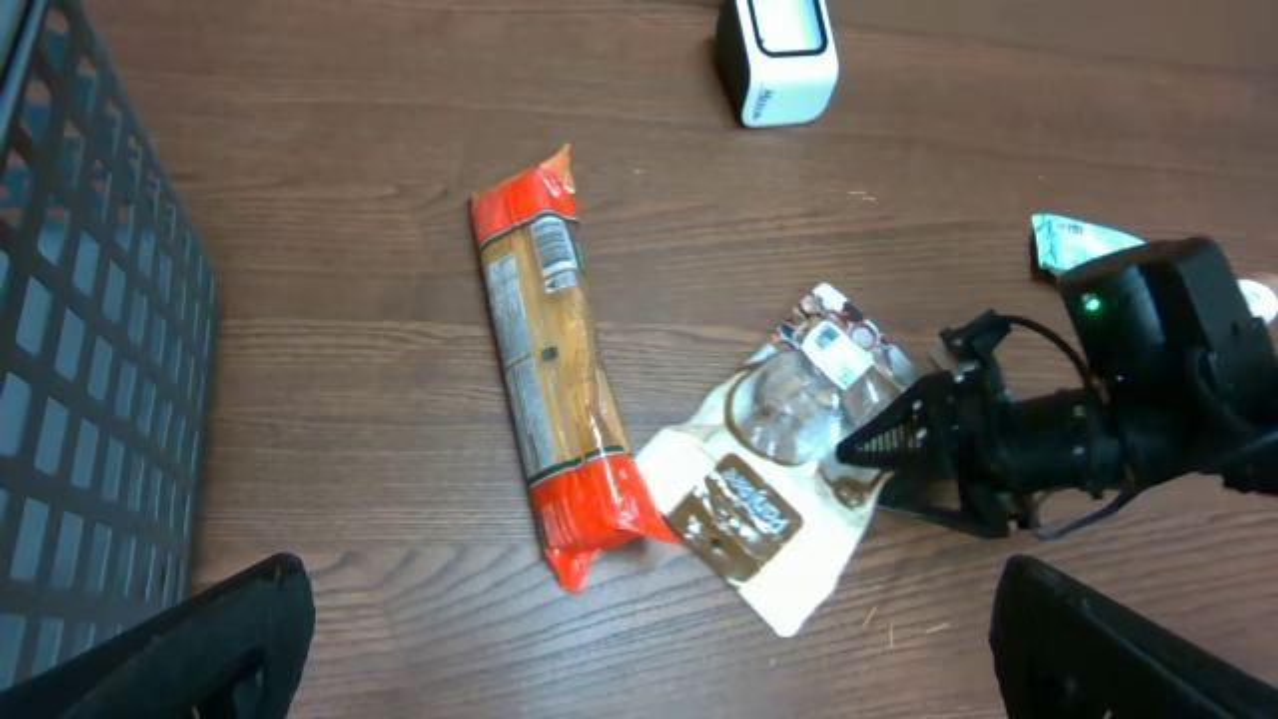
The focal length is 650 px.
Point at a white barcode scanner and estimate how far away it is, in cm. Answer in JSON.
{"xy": [773, 38], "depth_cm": 56.6}
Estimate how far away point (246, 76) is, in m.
0.53
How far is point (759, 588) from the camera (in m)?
0.44
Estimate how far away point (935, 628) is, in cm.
44.9
